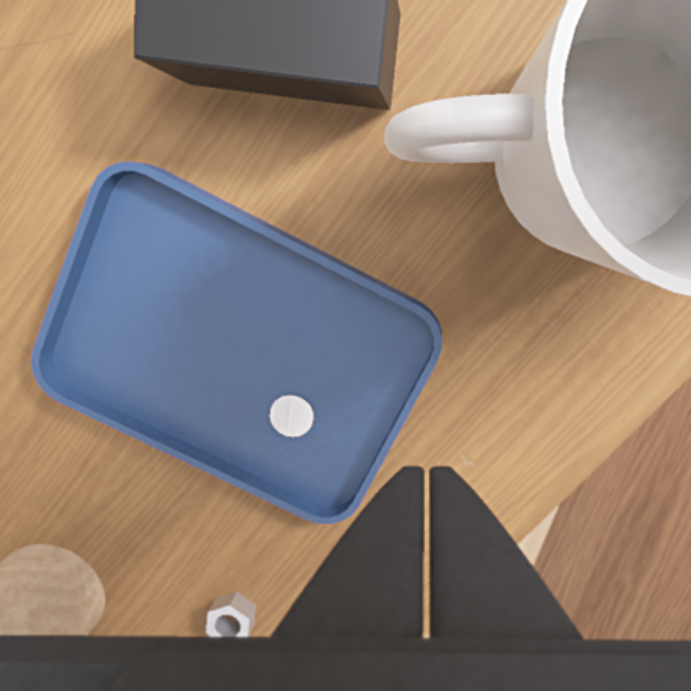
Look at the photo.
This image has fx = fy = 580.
| the cylinder seen at (x=33, y=595) relative offset (hand frame) (millimeters; use signs: + is right and up and forward) | (-166, -89, +81) |
| finger alignment to the block seen at (x=275, y=46) (millimeters; count right and up as positive) | (-47, +118) |
| the mug seen at (x=685, y=140) sideways correction (millimeters; use signs: + is right) | +97 |
